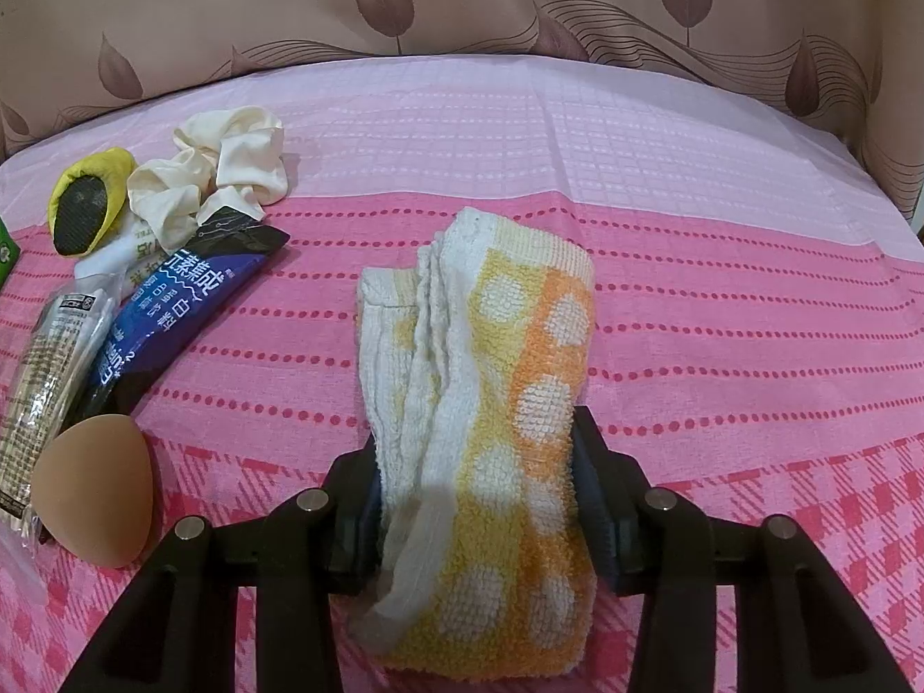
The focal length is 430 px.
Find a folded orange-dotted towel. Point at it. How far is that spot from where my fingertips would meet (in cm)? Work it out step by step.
Where the fingertips would meet: pixel (487, 423), depth ≈ 12.9 cm
Folded orange-dotted towel: pixel (485, 395), depth ≈ 9.5 cm
Ahead = object depth - fingertip depth = 9.5 - 12.9 = -3.4 cm
Right of the fingertips ≈ -0.1 cm
Down from the fingertips ≈ -1.6 cm
Straight-line distance = √(ahead² + right² + down²) = √((-3.4)² + (-0.1)² + (-1.6)²) = 3.8 cm
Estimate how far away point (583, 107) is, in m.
0.262
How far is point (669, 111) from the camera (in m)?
0.272
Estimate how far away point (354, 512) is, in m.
0.072
